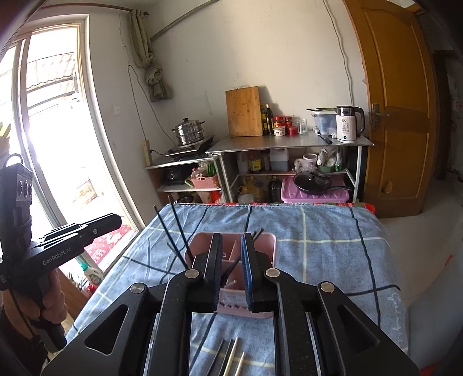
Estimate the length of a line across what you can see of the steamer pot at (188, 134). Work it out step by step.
Real size ~ 23.8 cm
Edge pixels: (175, 134), (202, 126)
Size in the image = sqrt((202 - 175)**2 + (134 - 126)**2) = 28 px
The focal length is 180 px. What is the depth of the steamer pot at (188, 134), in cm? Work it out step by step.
Depth = focal length * real size / size in the image = 180 * 23.8 / 28 = 153.0 cm
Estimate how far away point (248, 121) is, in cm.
144.8
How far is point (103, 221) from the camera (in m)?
0.163
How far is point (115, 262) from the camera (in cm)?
123.9
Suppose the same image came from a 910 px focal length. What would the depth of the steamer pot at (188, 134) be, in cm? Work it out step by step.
Depth = focal length * real size / size in the image = 910 * 23.8 / 28 = 773.5 cm
